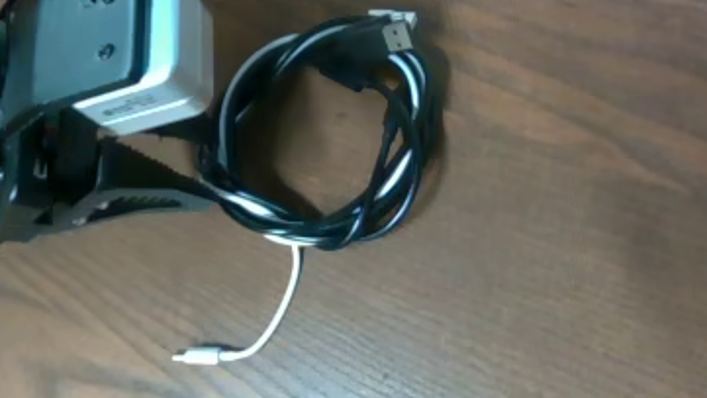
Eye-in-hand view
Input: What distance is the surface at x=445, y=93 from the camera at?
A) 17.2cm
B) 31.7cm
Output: B
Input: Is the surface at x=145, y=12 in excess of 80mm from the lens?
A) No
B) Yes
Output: B
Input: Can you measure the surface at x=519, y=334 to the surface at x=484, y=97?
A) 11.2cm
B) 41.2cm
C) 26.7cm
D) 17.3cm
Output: A
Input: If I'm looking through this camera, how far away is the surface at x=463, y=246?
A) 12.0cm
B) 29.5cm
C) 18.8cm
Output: B
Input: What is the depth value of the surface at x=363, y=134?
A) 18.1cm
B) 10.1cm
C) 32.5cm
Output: C
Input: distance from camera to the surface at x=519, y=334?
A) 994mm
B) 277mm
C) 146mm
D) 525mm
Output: B
